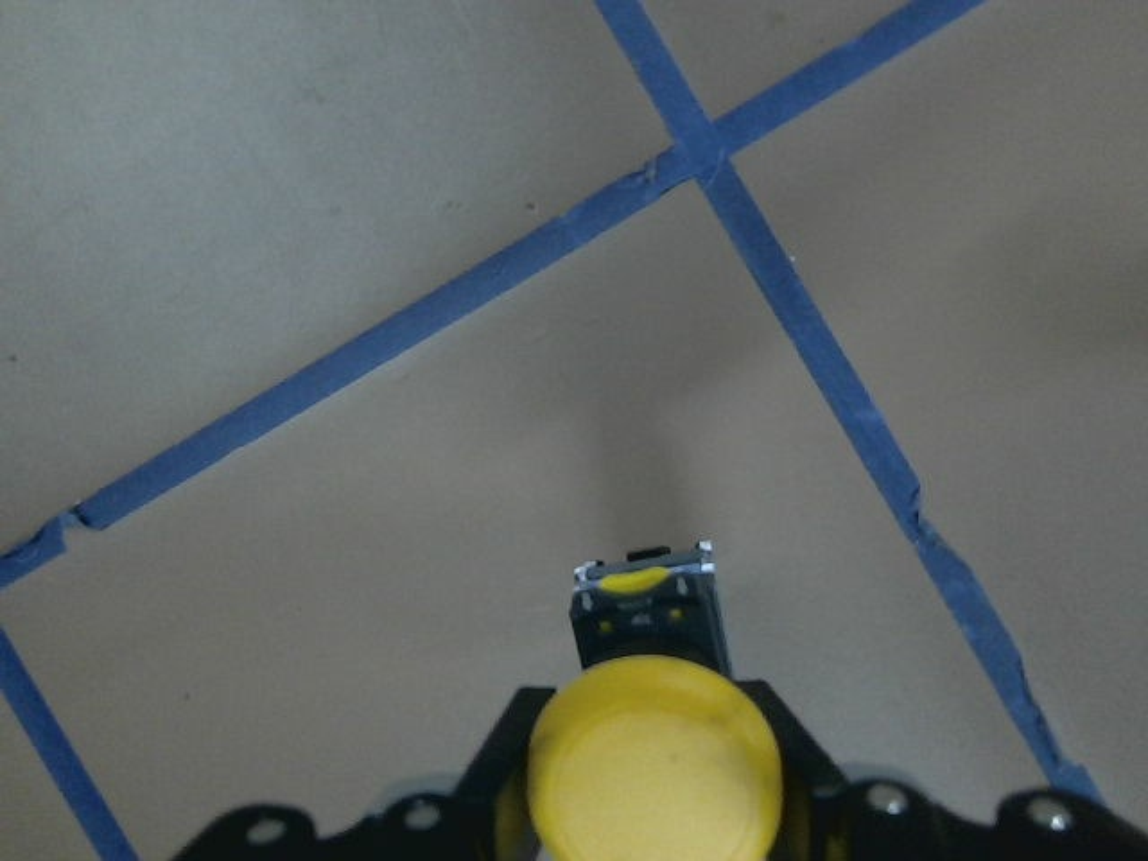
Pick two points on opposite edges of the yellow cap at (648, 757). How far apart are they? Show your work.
Real span ≈ 3.9 cm
Opposite edges: (530, 757), (779, 757)
Span in the image = 779 - 530 = 249 px
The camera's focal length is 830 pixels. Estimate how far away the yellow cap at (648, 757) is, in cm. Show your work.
Distance = focal length · real span / span in the image = 830 · 3.9 / 249 = 13.0 cm
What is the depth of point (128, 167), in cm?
23.3
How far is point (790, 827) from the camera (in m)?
0.122
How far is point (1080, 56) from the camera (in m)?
0.208
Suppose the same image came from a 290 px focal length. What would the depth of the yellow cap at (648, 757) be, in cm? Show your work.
Distance = focal length · real span / span in the image = 290 · 3.9 / 249 = 4.5 cm
